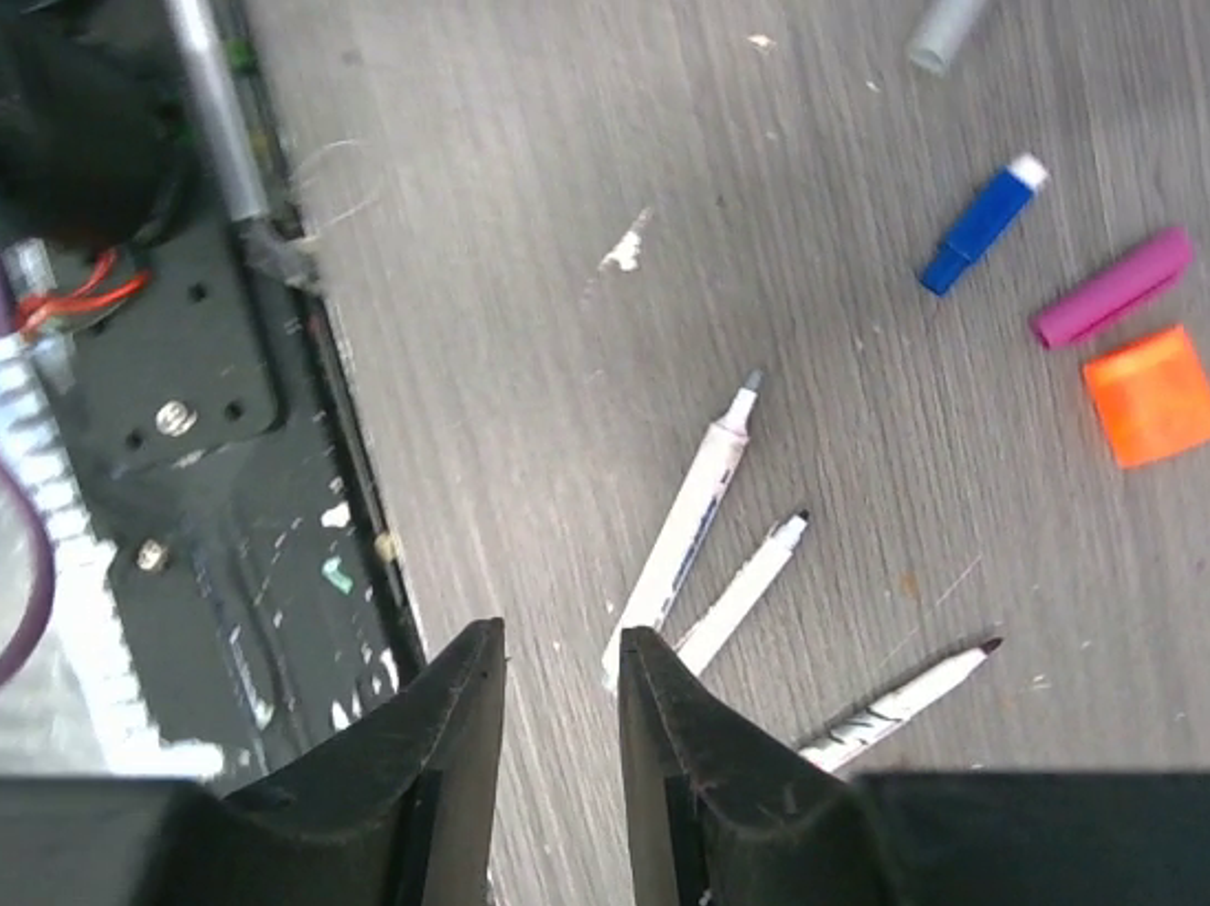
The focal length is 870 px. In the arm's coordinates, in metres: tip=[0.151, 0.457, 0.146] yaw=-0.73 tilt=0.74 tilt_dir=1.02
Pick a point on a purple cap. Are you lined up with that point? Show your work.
Purple cap: pixel (1153, 263)
Spot straight below the gripper: (630, 530)
Error right in the picture: about 0.143 m
Error up in the picture: about 0.078 m
Picture right, in the arm's axes = (cos(yaw), sin(yaw)) = (cos(-0.73), sin(-0.73)) = (0.745, -0.667)
Picture up, in the arm's axes = (-sin(yaw), cos(yaw)) = (0.667, 0.745)
Move = error right * picture right + error up * picture up = 0.143 * (0.745, -0.667) + 0.078 * (0.667, 0.745) = (0.159, -0.037) m
Target = tip + move = (0.151, 0.457) + (0.159, -0.037) = (0.310, 0.420) m
Length of the move = sqrt(0.159^2 + (-0.037)^2) = 0.163 m
Lined up (within 0.02 m)? 0.163 >= 0.02, so no
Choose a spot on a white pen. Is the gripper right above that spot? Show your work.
White pen: pixel (724, 444)
Spot straight below the gripper: (630, 530)
Error right in the picture: about 0.029 m
Error up in the picture: about 0.029 m
Picture right, in the arm's axes = (cos(yaw), sin(yaw)) = (cos(-0.73), sin(-0.73)) = (0.745, -0.667)
Picture up, in the arm's axes = (-sin(yaw), cos(yaw)) = (0.667, 0.745)
Move = error right * picture right + error up * picture up = 0.029 * (0.745, -0.667) + 0.029 * (0.667, 0.745) = (0.041, 0.002) m
Target = tip + move = (0.151, 0.457) + (0.041, 0.002) = (0.192, 0.459) m
Length of the move = sqrt(0.041^2 + 0.002^2) = 0.041 m
Lined up (within 0.02 m)? 0.041 >= 0.02, so no
